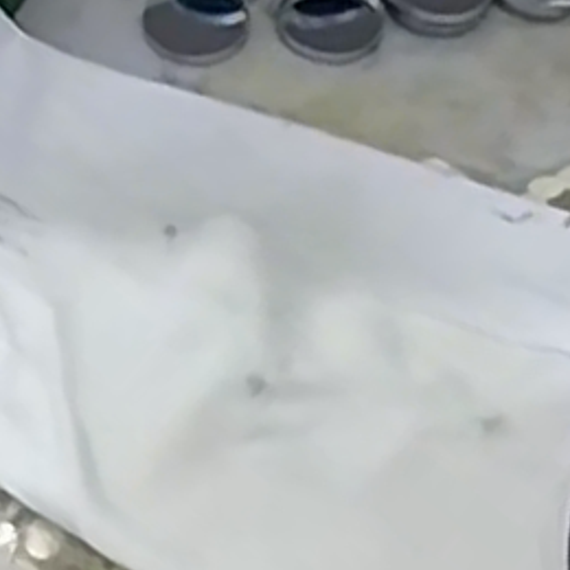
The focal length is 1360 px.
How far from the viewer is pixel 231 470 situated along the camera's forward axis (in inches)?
12.53

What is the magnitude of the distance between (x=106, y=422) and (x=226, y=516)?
0.036 m

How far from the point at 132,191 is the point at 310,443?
0.301ft

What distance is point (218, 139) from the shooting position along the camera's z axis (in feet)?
1.228

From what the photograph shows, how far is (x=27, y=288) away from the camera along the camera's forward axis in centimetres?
35.1

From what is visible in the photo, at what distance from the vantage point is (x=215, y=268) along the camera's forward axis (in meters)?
0.335

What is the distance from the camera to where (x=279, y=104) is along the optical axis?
391 mm

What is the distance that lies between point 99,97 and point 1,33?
1.30 inches

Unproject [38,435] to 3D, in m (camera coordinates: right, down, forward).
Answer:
(-0.059, 0.036, 0.324)

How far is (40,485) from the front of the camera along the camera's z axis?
318 mm

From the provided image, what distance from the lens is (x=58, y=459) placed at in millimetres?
320

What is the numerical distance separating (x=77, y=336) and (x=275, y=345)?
50 millimetres

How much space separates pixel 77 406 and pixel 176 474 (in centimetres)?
3.0

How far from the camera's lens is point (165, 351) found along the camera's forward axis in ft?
1.062

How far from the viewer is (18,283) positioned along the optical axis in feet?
1.157

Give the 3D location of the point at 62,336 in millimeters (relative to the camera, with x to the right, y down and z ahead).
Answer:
(-55, 13, 339)

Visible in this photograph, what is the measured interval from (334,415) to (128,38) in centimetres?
14.4

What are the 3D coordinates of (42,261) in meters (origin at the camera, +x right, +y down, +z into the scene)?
(-0.064, -0.006, 0.358)
